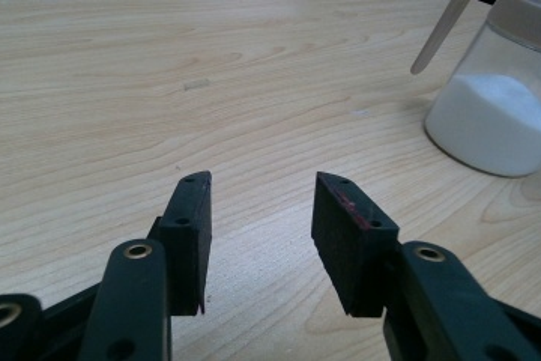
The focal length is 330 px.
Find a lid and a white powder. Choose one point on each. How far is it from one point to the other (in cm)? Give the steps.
Lid: at (517, 17), depth ≈ 17.4 cm
White powder: at (489, 116), depth ≈ 19.9 cm
Gap in the image plane ≈ 4.8 cm
Depth gap = 19.9 - 17.4 = 2.5 cm
Total distance = √(gap in the image plane² + depth gap²) = √(4.8² + 2.5²) = 5.4 cm
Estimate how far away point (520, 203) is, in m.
0.196
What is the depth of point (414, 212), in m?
0.180
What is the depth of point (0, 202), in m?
0.154
